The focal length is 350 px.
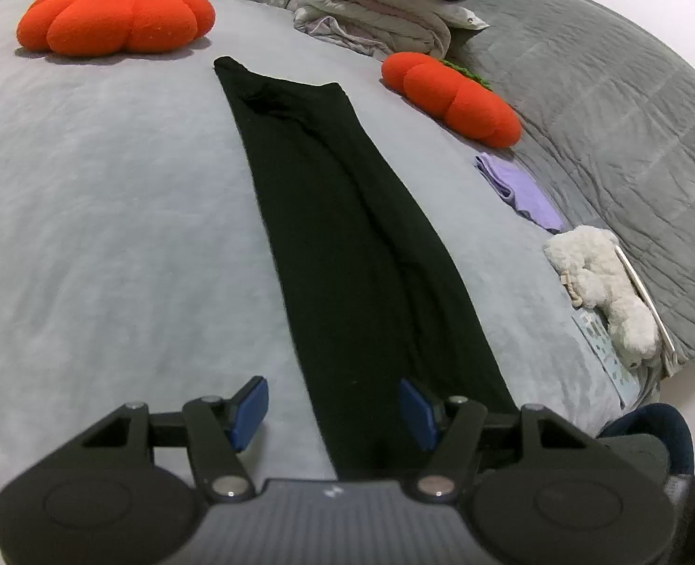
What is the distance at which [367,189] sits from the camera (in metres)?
0.372

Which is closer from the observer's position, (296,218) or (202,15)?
(296,218)

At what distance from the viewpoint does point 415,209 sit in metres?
0.384

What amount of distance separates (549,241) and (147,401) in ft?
2.023

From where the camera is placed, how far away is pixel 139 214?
0.222 m

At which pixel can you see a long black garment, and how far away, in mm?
(336, 213), 313 mm

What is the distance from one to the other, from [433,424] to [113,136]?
0.348m

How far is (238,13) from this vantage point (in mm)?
815

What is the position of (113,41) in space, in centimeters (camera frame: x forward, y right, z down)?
(33.2, -33.1, -35.8)

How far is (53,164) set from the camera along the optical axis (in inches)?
8.12

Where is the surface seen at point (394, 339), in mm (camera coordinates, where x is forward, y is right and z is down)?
(250, 34, 41)

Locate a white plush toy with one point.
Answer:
(604, 279)

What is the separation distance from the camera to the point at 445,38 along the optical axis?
971 mm

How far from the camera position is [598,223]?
2.196 feet

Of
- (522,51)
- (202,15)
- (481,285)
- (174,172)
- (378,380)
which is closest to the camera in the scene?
(378,380)

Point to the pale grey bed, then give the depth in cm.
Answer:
[102,203], 21.1 cm

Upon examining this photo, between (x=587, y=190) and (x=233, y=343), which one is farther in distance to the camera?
(x=587, y=190)

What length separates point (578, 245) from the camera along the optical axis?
53.6 centimetres

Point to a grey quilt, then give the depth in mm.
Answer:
[594,110], 683 mm

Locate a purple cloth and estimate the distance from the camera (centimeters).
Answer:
(520,189), 62.6 centimeters

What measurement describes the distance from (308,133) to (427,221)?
0.179m

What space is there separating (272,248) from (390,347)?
4.37 inches
